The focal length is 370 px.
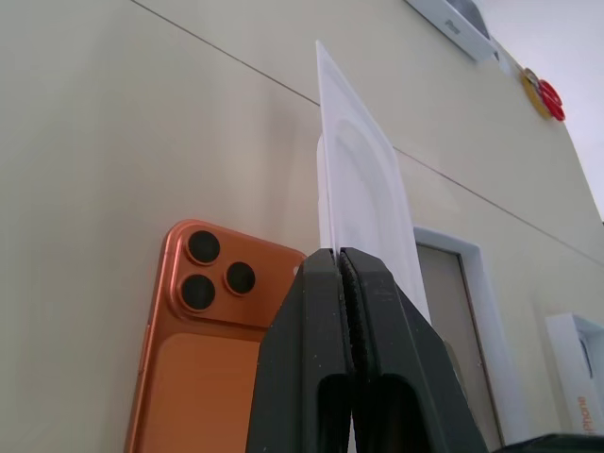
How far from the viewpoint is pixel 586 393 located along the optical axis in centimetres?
33.0

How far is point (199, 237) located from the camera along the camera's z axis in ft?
0.494

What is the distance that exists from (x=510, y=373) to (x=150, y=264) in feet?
0.905

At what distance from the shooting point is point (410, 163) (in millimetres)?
319

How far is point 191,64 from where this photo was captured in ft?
0.679

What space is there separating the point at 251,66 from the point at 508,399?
30.0 centimetres

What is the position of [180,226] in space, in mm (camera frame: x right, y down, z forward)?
(-49, 0, 149)

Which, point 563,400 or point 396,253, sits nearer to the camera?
point 396,253

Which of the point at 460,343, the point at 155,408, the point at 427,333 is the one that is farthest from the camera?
the point at 460,343

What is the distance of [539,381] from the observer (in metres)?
0.321

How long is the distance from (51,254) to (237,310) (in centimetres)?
7.1

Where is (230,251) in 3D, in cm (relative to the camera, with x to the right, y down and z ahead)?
(-3.0, 1.0, 15.8)

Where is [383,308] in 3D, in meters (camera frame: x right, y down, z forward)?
(0.015, 0.015, 0.067)

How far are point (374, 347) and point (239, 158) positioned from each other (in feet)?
0.533

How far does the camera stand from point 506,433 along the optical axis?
0.261m

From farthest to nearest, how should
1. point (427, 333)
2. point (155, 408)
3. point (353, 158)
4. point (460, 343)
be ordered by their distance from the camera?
point (460, 343) > point (353, 158) > point (155, 408) > point (427, 333)

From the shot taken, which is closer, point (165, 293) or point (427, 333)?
point (427, 333)

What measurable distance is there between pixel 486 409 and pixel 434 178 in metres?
0.191

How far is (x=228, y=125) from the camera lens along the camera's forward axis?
0.210 metres

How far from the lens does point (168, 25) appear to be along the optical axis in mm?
207

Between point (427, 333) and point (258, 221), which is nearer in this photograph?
point (427, 333)

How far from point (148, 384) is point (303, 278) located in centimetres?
8.2

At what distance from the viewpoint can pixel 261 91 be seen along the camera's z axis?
236 millimetres
